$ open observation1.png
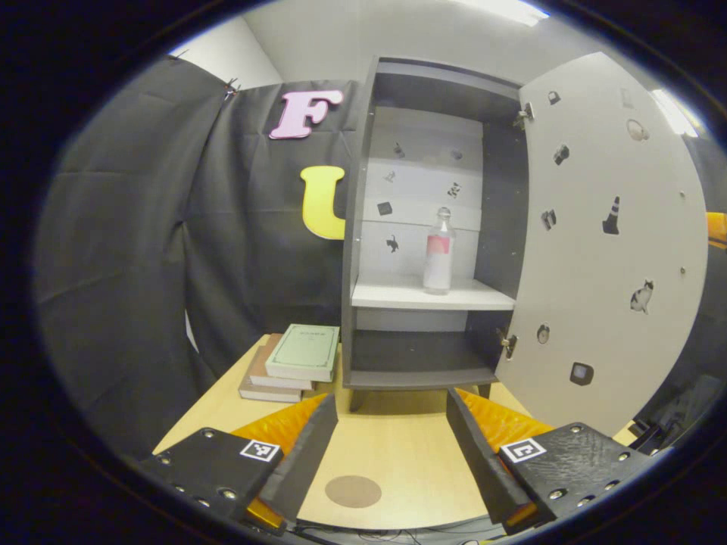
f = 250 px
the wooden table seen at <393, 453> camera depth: 38 centimetres.
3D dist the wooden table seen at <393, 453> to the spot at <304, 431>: 47 centimetres.
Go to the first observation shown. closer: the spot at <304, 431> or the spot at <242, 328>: The spot at <304, 431>.
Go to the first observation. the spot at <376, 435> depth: 44 centimetres.
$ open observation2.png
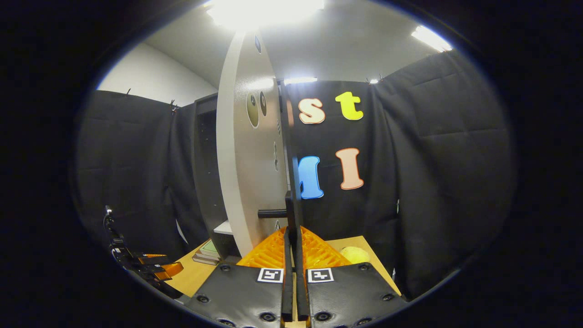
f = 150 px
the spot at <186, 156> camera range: 85 centimetres.
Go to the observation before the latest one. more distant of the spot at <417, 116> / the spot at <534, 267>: The spot at <417, 116>.
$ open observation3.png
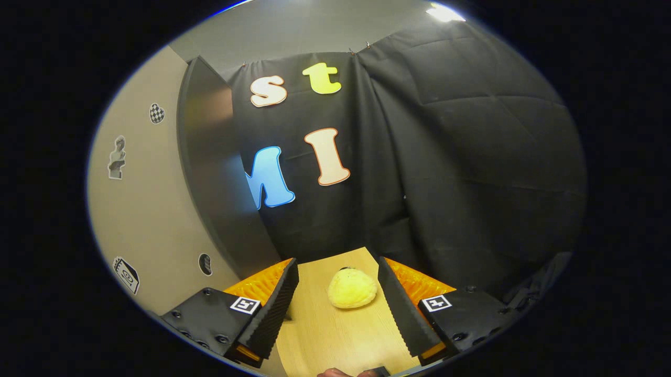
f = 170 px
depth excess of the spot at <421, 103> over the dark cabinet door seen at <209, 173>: 28 centimetres.
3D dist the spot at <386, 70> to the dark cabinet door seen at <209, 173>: 96 centimetres.
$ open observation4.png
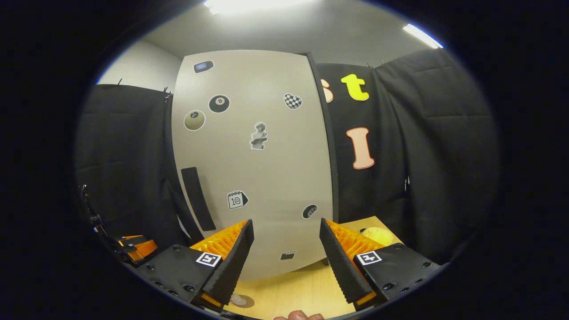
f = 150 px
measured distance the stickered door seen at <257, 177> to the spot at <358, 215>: 91 centimetres.
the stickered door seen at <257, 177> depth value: 28 centimetres.
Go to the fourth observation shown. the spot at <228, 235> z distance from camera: 11 centimetres.
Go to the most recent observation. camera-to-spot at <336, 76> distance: 88 centimetres.
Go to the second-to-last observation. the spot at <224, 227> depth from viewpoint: 30 centimetres.
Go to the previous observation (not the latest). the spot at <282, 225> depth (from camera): 78 centimetres.
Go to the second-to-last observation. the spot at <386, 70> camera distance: 65 centimetres.
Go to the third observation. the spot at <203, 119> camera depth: 26 centimetres.
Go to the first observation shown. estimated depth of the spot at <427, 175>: 67 centimetres.
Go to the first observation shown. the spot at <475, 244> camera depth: 70 centimetres.
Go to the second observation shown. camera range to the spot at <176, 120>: 83 centimetres.
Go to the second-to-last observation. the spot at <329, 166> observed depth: 81 centimetres.
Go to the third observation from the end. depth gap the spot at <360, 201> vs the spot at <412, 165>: 23 centimetres.
